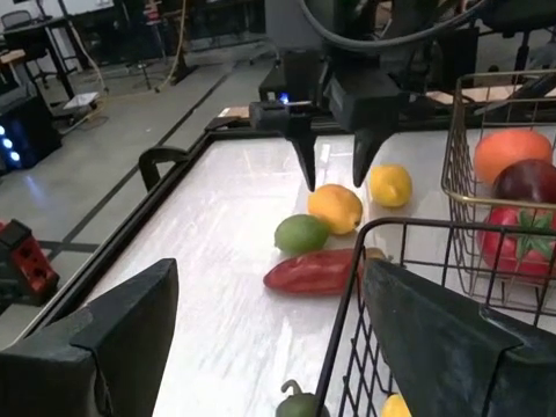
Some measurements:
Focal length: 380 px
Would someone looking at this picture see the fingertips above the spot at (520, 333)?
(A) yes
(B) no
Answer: A
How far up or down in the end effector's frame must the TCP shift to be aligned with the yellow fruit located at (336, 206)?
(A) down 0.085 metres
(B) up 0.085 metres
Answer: A
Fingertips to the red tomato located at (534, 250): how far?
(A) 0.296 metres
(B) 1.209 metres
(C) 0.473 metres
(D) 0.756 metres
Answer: A
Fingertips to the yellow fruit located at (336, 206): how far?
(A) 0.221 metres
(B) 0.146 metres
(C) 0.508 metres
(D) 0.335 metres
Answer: D
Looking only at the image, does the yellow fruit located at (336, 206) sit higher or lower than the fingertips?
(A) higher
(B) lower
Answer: A
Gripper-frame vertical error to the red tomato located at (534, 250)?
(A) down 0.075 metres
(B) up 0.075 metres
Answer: A
